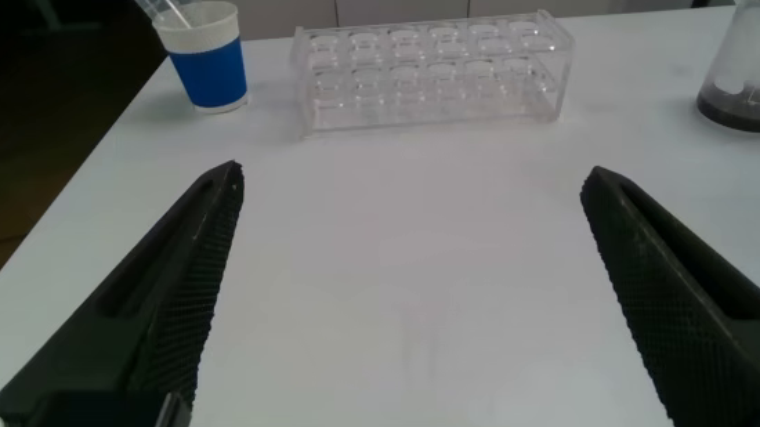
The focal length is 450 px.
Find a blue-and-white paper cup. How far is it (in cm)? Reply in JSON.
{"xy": [202, 46], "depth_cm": 40.5}
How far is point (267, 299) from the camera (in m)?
0.278
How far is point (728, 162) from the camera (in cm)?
35.0
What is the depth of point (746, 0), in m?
0.339
